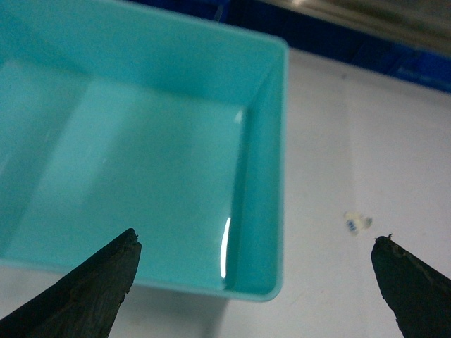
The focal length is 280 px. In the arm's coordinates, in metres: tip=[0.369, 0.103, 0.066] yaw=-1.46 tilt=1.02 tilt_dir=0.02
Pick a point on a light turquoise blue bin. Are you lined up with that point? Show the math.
Light turquoise blue bin: at (143, 113)
Spot straight below the gripper: (212, 288)
Error right in the picture: about -0.091 m
Error up in the picture: about 0.189 m
Picture right, in the arm's axes = (cos(yaw), sin(yaw)) = (cos(-1.46), sin(-1.46)) = (0.111, -0.994)
Picture up, in the arm's axes = (-sin(yaw), cos(yaw)) = (0.994, 0.111)
Move = error right * picture right + error up * picture up = -0.091 * (0.111, -0.994) + 0.189 * (0.994, 0.111) = (0.178, 0.111) m
Target = tip + move = (0.369, 0.103) + (0.178, 0.111) = (0.547, 0.214) m
Distance to move = sqrt(0.178^2 + 0.111^2) = 0.210 m
Lined up (within 0.02 m)? 0.210 >= 0.02, so no
